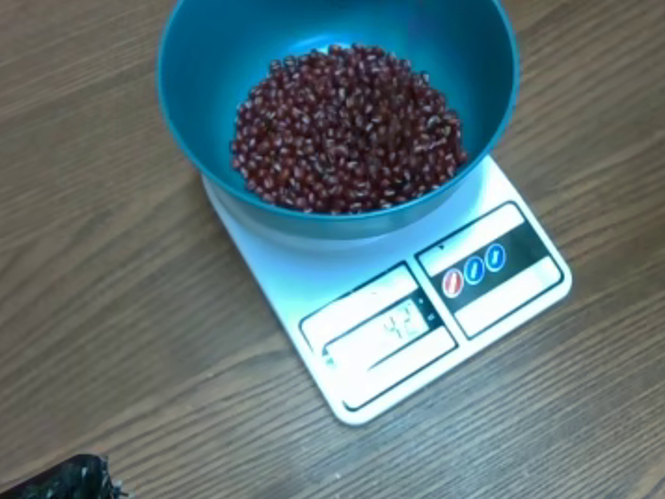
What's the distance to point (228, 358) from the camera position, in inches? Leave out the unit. 13.4
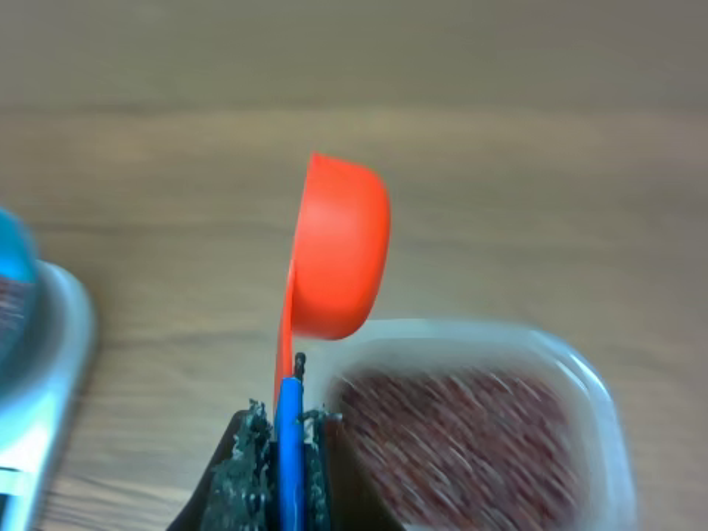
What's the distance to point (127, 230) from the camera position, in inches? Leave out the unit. 16.6
